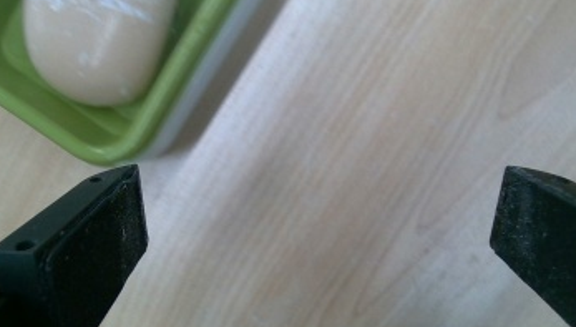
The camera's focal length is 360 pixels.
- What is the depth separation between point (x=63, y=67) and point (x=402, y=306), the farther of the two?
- 38 mm
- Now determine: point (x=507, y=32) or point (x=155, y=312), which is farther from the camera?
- Point (x=155, y=312)
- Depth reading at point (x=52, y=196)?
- 175 mm
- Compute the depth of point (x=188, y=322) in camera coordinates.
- 176 mm
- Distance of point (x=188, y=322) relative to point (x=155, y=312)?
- 18 mm
